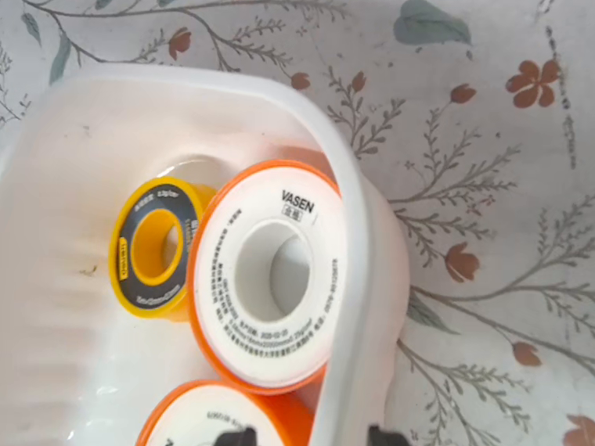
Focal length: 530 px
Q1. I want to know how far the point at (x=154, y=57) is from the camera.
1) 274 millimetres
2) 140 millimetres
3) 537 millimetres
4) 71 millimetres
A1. 1)

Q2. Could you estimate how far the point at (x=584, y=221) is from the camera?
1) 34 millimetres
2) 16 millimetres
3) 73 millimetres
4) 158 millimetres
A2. 4)

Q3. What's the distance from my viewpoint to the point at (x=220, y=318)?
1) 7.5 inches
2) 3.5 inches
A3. 1)

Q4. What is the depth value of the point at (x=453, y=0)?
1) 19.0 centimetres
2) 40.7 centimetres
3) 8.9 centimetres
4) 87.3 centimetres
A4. 1)

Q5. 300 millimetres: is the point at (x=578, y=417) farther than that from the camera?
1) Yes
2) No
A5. 2)

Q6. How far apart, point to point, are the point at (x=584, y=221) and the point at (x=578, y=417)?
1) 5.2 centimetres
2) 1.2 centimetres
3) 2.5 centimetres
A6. 1)

